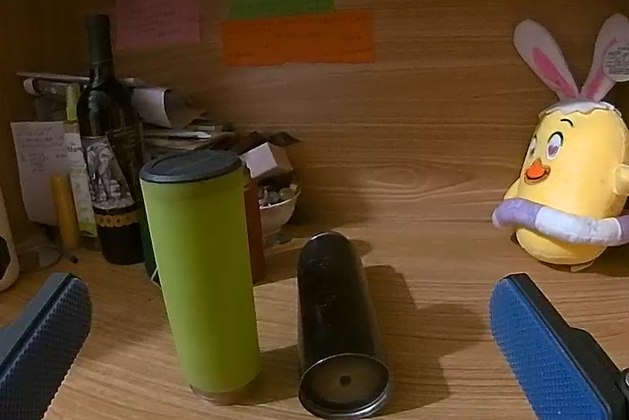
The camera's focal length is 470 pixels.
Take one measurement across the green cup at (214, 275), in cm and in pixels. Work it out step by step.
Real span ~ 6.0 cm
Endpoints: (160, 283), (250, 271)
Span in the image = sqrt((250 - 160)**2 + (283 - 271)**2) = 91 px
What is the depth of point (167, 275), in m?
0.292
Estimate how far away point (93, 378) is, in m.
0.335
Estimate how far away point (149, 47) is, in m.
0.677
